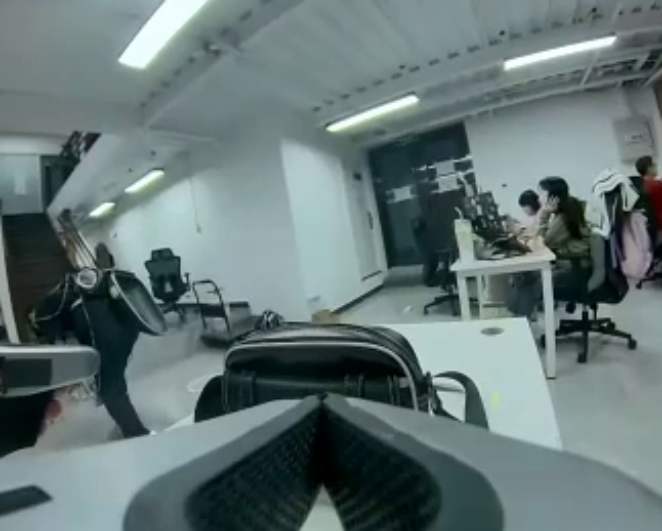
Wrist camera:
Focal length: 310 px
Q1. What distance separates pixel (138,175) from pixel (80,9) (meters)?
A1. 3.30 m.

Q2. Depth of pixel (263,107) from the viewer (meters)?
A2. 3.49 m.

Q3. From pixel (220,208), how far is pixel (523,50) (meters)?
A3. 4.15 m.

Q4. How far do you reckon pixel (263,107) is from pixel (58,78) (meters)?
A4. 2.26 m.

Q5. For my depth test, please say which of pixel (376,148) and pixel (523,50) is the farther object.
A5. Pixel (376,148).

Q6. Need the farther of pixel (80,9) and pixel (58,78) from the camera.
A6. Pixel (58,78).

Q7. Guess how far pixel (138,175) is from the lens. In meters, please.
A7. 4.30 m.

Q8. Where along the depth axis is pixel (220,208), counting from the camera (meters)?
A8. 3.99 m.

